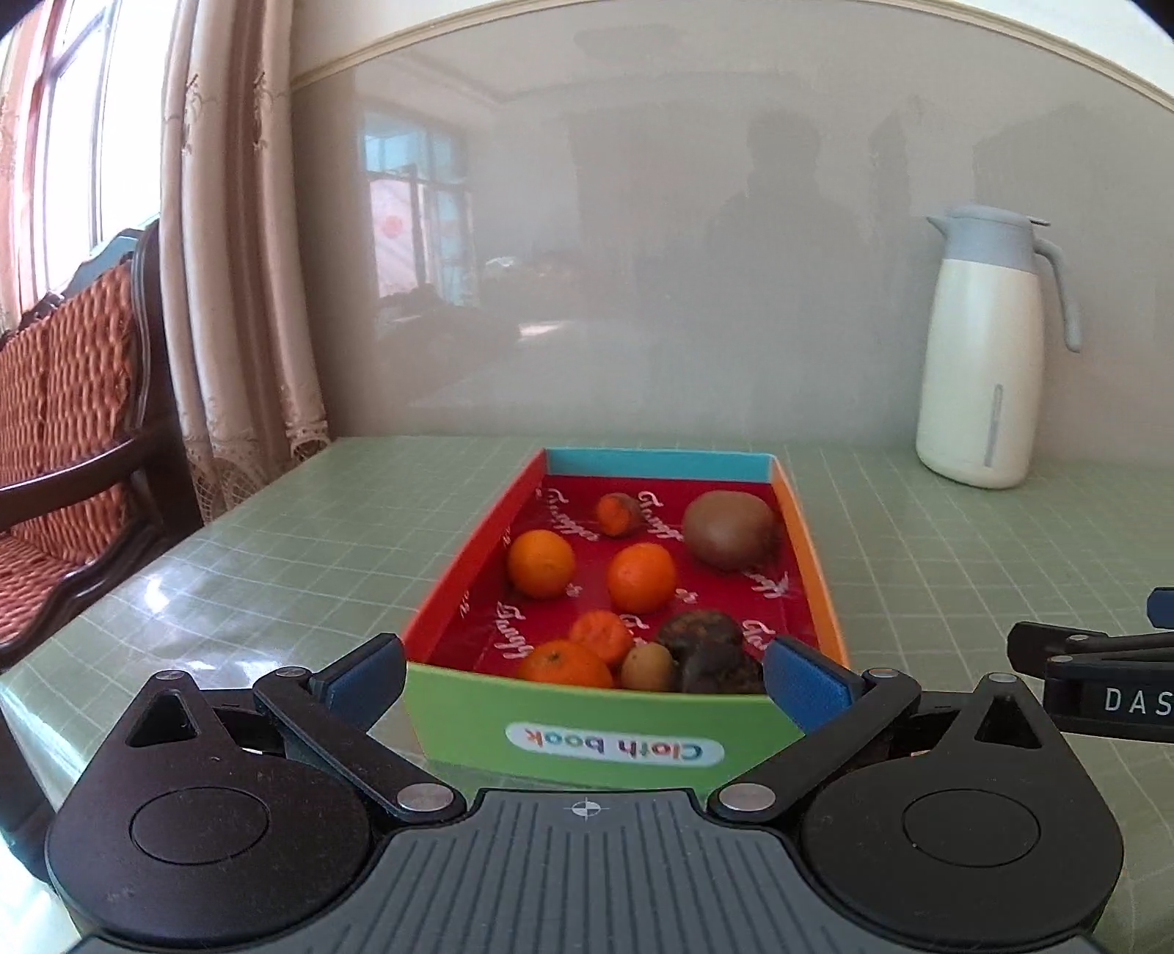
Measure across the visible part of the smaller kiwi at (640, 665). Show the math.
True span ≈ 2.3 cm
Endpoints: (621, 664), (674, 668)
Apparent span = √((674 - 621)² + (668 - 664)²) = 53 px
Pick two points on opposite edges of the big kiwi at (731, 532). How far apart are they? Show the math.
True span ≈ 5.0 cm
Endpoints: (731, 490), (731, 572)
Apparent span = 572 - 490 = 82 px
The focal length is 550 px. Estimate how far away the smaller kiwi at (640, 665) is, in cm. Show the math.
Distance = focal length × true span / apparent span = 550 × 2.3 / 53 = 23.9 cm
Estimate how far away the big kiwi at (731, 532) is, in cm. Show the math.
Distance = focal length × true span / apparent span = 550 × 5.0 / 82 = 33.5 cm
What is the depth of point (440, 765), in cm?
20.3
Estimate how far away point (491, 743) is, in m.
0.189
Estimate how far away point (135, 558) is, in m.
0.588
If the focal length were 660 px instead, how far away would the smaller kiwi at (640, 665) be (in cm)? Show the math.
Distance = focal length × true span / apparent span = 660 × 2.3 / 53 = 28.6 cm
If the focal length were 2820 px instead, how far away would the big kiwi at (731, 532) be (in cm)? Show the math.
Distance = focal length × true span / apparent span = 2820 × 5.0 / 82 = 172.0 cm
